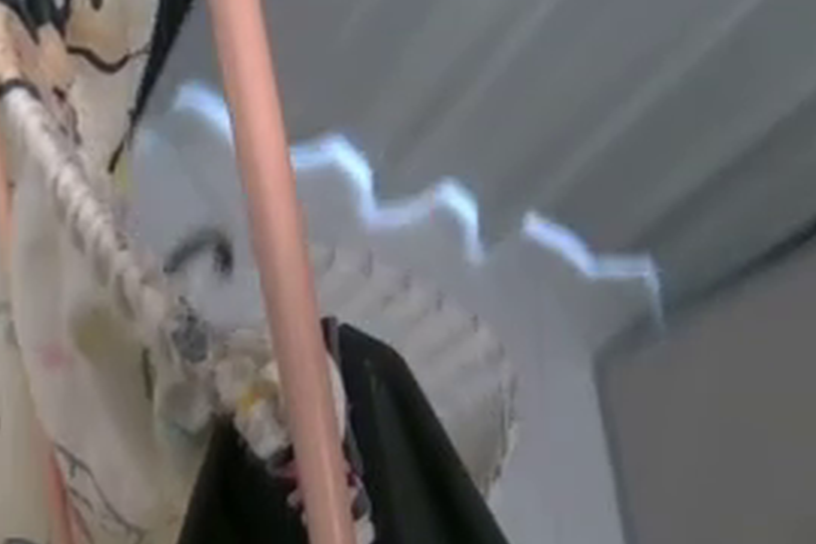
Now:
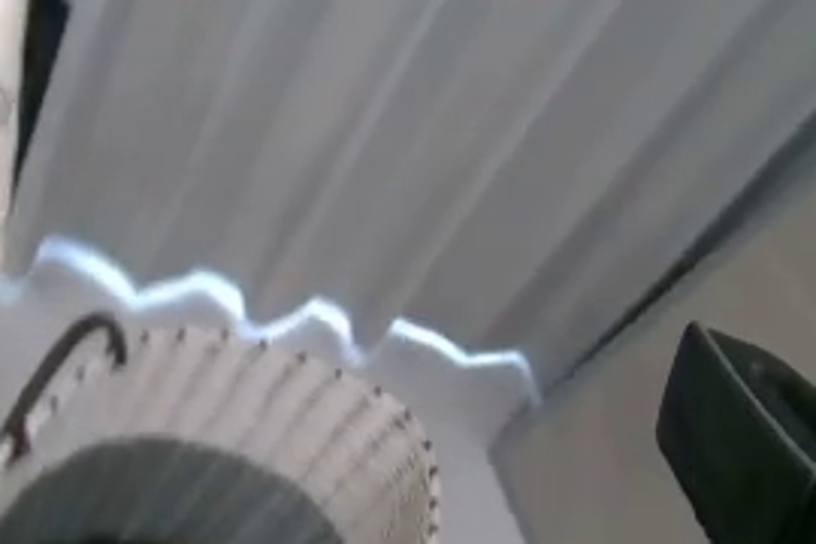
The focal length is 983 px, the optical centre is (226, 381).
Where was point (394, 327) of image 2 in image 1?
[524, 226]
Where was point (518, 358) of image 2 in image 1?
[649, 269]
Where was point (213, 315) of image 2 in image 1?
[342, 188]
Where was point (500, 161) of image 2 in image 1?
[670, 73]
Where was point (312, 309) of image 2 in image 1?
[443, 194]
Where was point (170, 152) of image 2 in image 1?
[323, 21]
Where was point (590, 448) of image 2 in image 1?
[697, 384]
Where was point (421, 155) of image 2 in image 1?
[586, 56]
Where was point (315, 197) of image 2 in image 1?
[466, 84]
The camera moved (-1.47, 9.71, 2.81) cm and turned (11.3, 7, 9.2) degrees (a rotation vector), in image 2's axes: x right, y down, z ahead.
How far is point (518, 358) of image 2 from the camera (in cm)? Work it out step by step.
Same point in image 1: (649, 269)
Lens distortion: small
With the camera's turn undone = (649, 269) rotated by (-11.3, -7, -9.2) degrees = (504, 410)
Parallax in y = 410 − 358 = 52 px
Pixels from centre = 410 − 381 = 29 px
Depth = (focal length × move down − pixels from centre × move ahead) ÷ parallax = (983 × 9.71 − 29 × 2.81) ÷ 52 = (9544.93 − 81.49) ÷ 52 = 9463.44 ÷ 52 = 182.0 cm
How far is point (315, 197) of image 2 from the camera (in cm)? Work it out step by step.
Same point in image 1: (466, 84)
Lens distortion: small
With the camera's turn undone = (466, 84) rotated by (-11.3, -7, -9.2) degrees = (303, 266)
Parallax in y = 266 − 197 = 69 px
Pixels from centre = 266 − 381 = -115 px
Depth = (focal length × move down − pixels from centre × move ahead) ÷ parallax = (983 × 9.71 − (-115) × 2.81) ÷ 69 = (9544.93 − (-323.15)) ÷ 69 = 9868.08 ÷ 69 = 143.0 cm
